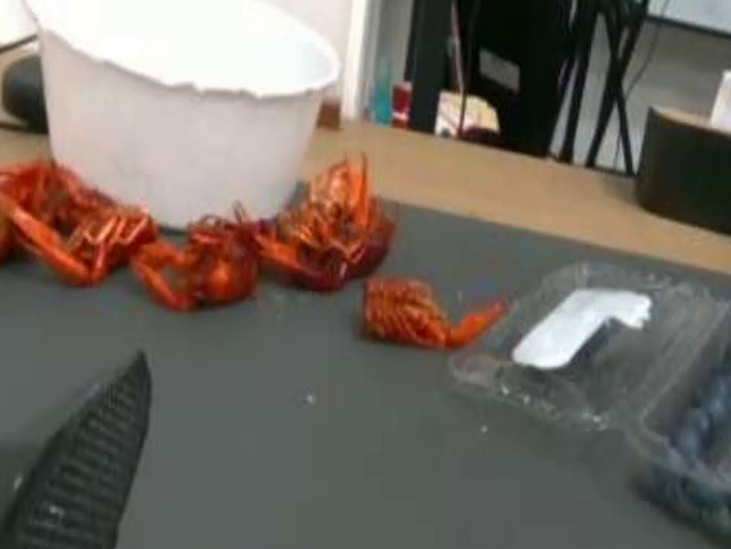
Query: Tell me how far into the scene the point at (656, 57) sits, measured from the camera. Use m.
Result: 2.622 m
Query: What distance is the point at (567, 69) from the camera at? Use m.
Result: 2.514 m
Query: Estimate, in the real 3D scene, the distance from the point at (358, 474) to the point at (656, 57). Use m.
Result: 2.621 m
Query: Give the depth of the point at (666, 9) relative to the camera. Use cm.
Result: 246.2 cm
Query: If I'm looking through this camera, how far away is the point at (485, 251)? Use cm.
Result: 57.6 cm
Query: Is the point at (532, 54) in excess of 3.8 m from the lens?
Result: no
